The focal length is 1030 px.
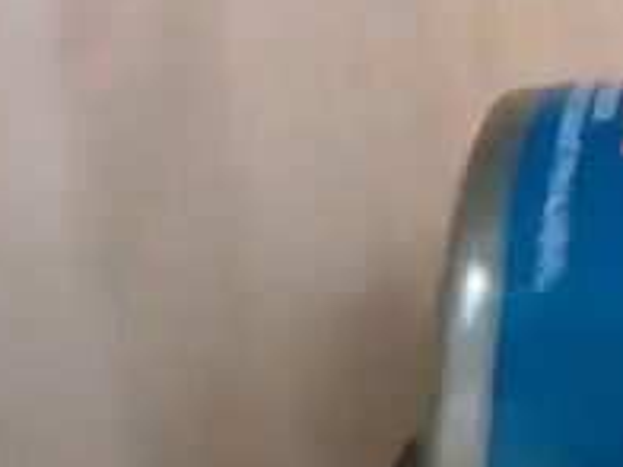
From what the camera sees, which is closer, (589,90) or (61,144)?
(589,90)

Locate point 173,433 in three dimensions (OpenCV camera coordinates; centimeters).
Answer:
(-1.4, 2.2, 11.8)

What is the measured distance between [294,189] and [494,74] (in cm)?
3.8

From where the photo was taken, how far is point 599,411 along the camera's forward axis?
0.236 ft

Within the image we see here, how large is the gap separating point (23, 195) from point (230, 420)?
0.032 meters

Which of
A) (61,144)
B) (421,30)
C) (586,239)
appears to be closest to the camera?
(586,239)

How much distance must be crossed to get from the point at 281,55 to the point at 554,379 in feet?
0.240

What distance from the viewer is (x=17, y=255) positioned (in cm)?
12.0

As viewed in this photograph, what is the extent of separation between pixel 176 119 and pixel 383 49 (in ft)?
0.099

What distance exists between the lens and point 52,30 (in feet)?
0.420

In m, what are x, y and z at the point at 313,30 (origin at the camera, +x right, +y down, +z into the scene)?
(0.001, -0.026, 0.139)

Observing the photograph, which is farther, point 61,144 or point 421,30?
point 421,30

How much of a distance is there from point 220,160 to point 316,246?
0.58 inches

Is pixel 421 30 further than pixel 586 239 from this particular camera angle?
Yes

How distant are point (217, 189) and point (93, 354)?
24 mm

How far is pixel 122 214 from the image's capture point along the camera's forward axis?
12.4 centimetres

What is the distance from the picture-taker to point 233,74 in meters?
0.133

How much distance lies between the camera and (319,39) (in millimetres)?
139

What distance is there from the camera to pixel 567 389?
74 mm

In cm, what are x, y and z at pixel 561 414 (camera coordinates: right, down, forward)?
(1.8, 1.3, 7.3)

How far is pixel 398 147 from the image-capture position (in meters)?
0.138

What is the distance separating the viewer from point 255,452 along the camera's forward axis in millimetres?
120

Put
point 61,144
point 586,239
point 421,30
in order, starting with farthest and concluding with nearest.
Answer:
point 421,30
point 61,144
point 586,239
